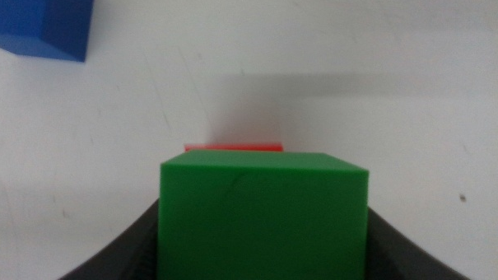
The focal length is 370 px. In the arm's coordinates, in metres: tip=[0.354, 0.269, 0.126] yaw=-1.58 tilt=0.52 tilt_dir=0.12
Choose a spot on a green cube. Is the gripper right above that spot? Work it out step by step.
Green cube: pixel (264, 210)
Spot straight below the gripper: (252, 234)
Gap right in the image ~ 0.004 m
Gap up in the image ~ 0.008 m
Image right, in the arm's axes = (cos(yaw), sin(yaw)) = (cos(-1.58), sin(-1.58)) = (-0.009, -1.000)
Image up, in the arm's axes = (-sin(yaw), cos(yaw)) = (1.000, -0.009)
Move = gap right * image right + gap up * image up = 0.004 * (-0.009, -1.000) + 0.008 * (1.000, -0.009) = (0.008, -0.004) m
Target = tip + move = (0.354, 0.269) + (0.008, -0.004) = (0.362, 0.265) m
Distance to move = sqrt(0.008**2 + (-0.004)**2) = 0.009 m
Lined up (within 0.02 m)? 0.009 < 0.02, so yes
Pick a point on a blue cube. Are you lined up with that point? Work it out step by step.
Blue cube: pixel (30, 16)
Spot straight below the gripper: (252, 234)
Gap right in the image ~ -0.118 m
Gap up in the image ~ 0.105 m
Image right, in the arm's axes = (cos(yaw), sin(yaw)) = (cos(-1.58), sin(-1.58)) = (-0.009, -1.000)
Image up, in the arm's axes = (-sin(yaw), cos(yaw)) = (1.000, -0.009)
Move = gap right * image right + gap up * image up = -0.118 * (-0.009, -1.000) + 0.105 * (1.000, -0.009) = (0.106, 0.117) m
Target = tip + move = (0.354, 0.269) + (0.106, 0.117) = (0.460, 0.386) m
Distance to move = sqrt(0.106**2 + 0.117**2) = 0.158 m
Lined up (within 0.02 m)? 0.158 >= 0.02, so no
